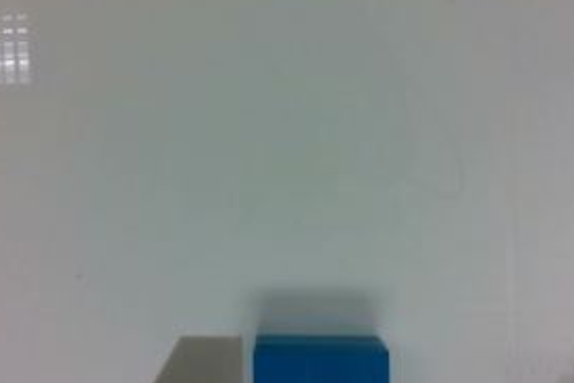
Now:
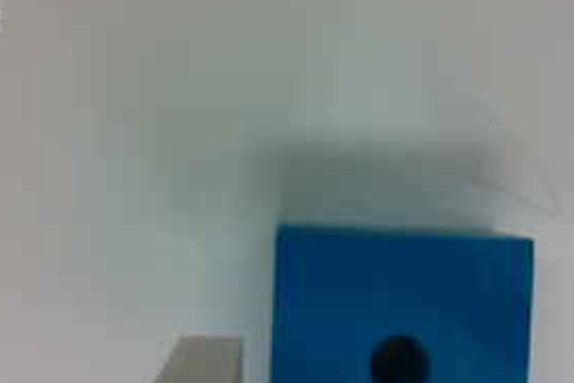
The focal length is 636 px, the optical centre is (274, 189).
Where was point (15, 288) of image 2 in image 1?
[110, 376]
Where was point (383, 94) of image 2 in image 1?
[311, 262]
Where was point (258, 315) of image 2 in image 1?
out of view
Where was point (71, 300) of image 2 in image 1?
[141, 382]
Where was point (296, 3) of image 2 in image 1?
[261, 214]
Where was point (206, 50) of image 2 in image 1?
[212, 242]
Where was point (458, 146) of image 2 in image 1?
[354, 290]
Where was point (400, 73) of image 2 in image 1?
[320, 251]
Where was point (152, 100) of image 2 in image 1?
[183, 270]
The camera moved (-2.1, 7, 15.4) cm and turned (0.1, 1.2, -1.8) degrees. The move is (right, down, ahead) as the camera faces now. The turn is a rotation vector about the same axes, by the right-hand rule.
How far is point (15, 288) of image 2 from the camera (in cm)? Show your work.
Same point in image 1: (110, 376)
Lens distortion: small
Without the rotation = (110, 376) rotated by (-0.1, -1.2, 1.8) degrees = (90, 373)
Shift in y = 373 − 288 = 85 px
Pixels from centre = 373 − 189 = 184 px
Depth = (focal length × move down − pixels from centre × move ahead) / shift = (636 × 7 − 184 × 15.4) / 85 = (4452 − 2833.6) / 85 = 1618.4 / 85 = 19.0 cm
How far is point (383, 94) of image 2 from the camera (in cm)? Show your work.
Same point in image 1: (311, 262)
Lens distortion: small
Without the rotation = (311, 262) rotated by (-0.1, -1.2, 1.8) degrees = (295, 264)
Shift in y = 264 − 94 = 170 px
Pixels from centre = 264 − 189 = 75 px
Depth = (focal length × move down − pixels from centre × move ahead) / shift = (636 × 7 − 75 × 15.4) / 170 = (4452 − 1155) / 170 = 3297 / 170 = 19.4 cm
